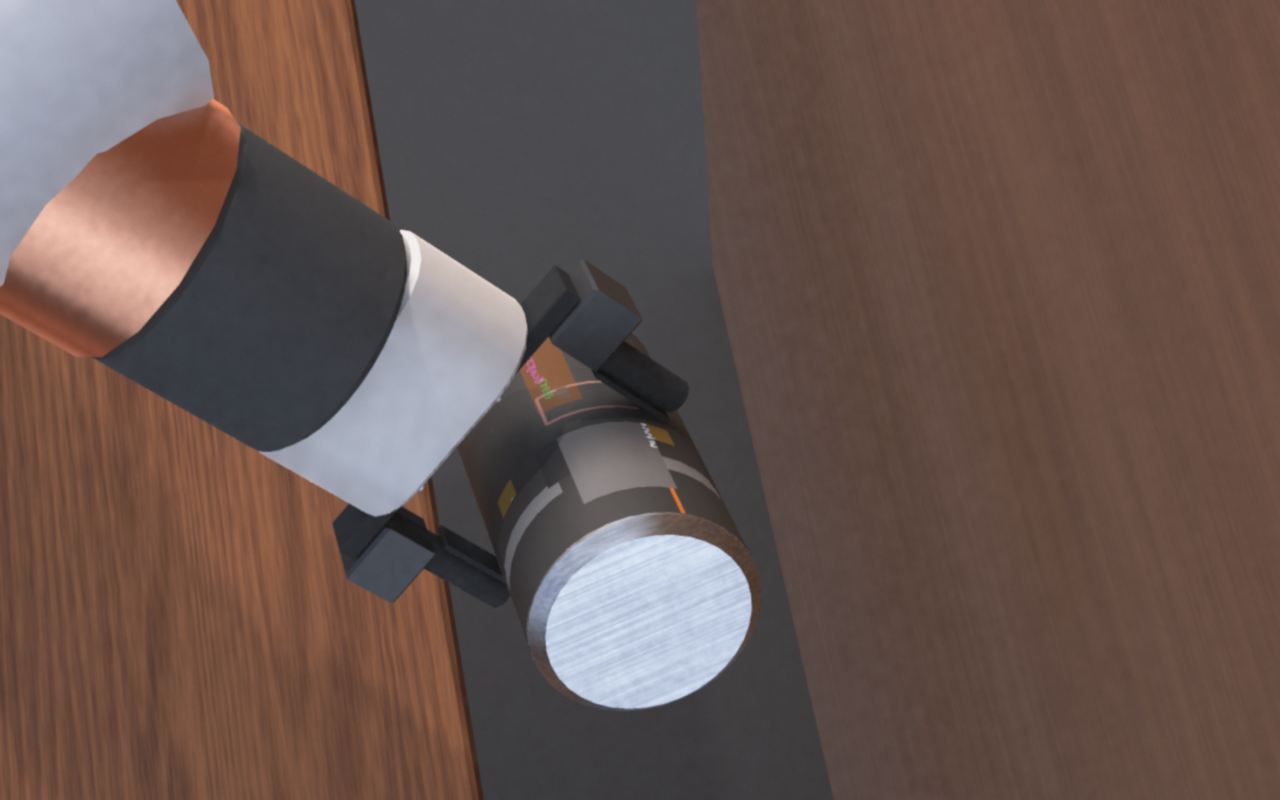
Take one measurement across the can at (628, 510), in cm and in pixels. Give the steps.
Actual size ≈ 6.4 cm
Edge pixels: (503, 574), (707, 471)
Size in pixels = √((707 − 503)² + (574 − 471)²) = 229 px
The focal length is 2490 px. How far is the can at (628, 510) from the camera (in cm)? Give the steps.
Depth = focal length × actual size ÷ size in pixels = 2490 × 6.4 ÷ 229 = 69.6 cm
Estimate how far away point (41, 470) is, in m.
0.892
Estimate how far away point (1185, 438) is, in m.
0.555
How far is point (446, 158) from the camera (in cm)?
203.1
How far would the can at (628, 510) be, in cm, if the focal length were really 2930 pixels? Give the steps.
Depth = focal length × actual size ÷ size in pixels = 2930 × 6.4 ÷ 229 = 81.9 cm
